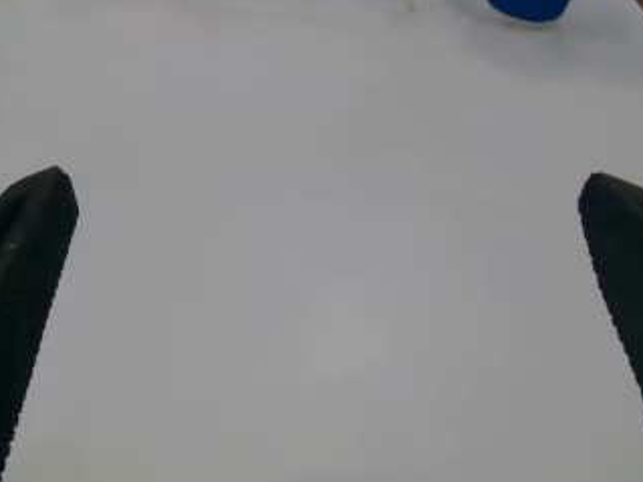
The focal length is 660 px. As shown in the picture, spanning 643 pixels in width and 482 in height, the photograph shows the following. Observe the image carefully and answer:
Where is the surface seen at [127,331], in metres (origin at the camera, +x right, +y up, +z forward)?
(-0.078, -0.036, 0.259)

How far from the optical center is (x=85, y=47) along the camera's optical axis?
401 mm

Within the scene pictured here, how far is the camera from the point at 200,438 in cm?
23.3

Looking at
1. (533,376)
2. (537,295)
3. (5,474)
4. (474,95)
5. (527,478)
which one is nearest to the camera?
(5,474)

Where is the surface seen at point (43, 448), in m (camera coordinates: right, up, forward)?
(-0.096, -0.072, 0.222)

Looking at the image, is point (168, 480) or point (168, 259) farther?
point (168, 259)

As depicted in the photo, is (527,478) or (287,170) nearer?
(527,478)

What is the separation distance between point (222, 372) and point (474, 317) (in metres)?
0.112

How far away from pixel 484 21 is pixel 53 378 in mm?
400

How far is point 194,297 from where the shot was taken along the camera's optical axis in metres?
0.276

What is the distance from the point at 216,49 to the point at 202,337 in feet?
0.743

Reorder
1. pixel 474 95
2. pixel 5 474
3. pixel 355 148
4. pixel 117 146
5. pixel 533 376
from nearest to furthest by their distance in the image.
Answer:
pixel 5 474 < pixel 533 376 < pixel 117 146 < pixel 355 148 < pixel 474 95

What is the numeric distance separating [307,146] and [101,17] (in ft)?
0.611

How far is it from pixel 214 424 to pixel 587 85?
13.59 inches

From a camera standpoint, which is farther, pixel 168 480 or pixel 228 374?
pixel 228 374

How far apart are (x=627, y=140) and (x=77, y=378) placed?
1.114ft

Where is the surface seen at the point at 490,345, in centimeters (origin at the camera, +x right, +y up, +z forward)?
(7.0, -4.4, 28.1)

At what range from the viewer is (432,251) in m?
0.316

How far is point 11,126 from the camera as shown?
337 millimetres

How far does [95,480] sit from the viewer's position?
21.7 cm

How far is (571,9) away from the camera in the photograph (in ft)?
1.728

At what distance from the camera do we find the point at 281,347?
265 millimetres

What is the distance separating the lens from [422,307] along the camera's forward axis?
29.1 centimetres
